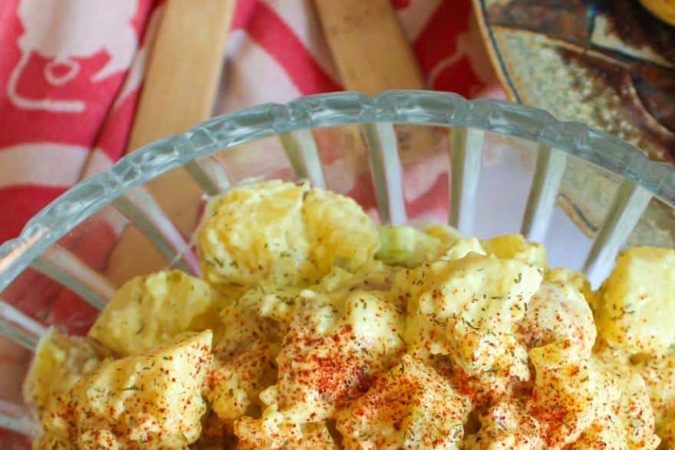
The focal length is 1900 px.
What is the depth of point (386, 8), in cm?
60.1
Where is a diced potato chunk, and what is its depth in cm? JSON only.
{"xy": [281, 235], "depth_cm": 48.9}
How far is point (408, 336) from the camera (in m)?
0.463
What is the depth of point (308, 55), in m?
0.602
